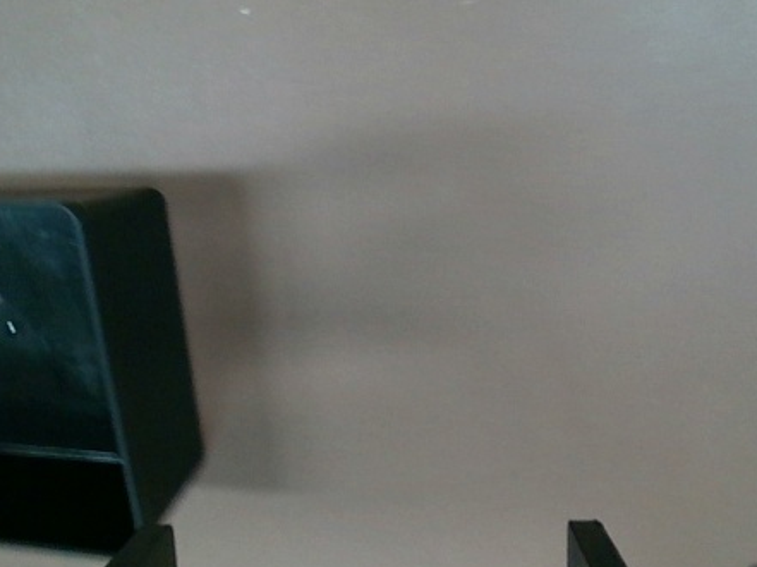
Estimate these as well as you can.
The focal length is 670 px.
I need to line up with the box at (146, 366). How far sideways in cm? 16.1 cm to the left
